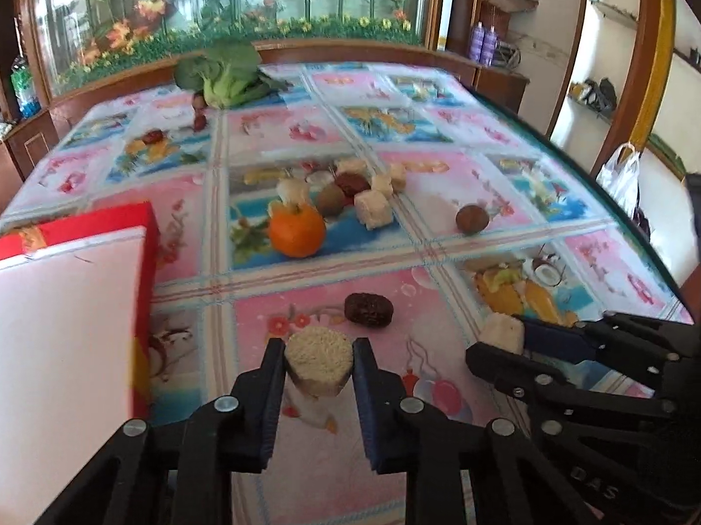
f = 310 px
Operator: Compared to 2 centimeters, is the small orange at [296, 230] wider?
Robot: Yes
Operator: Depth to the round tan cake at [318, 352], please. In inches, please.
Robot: 4.4 inches
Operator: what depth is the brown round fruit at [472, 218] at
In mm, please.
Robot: 204 millimeters
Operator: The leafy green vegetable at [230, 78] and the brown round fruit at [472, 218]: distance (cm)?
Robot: 35.5 centimeters
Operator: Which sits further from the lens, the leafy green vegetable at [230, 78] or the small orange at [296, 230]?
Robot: The leafy green vegetable
